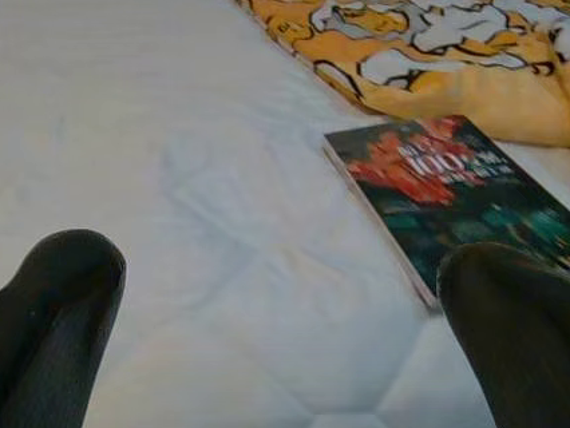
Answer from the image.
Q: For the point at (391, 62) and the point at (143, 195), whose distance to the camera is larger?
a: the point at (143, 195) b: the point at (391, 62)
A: b
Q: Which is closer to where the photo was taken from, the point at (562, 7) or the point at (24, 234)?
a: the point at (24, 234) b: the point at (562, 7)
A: a
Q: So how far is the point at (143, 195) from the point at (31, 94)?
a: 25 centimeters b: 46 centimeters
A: a
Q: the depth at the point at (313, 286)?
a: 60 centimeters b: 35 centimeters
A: b
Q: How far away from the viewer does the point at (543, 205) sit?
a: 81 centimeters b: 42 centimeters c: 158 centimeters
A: b
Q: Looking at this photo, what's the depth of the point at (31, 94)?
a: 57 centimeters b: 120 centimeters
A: a
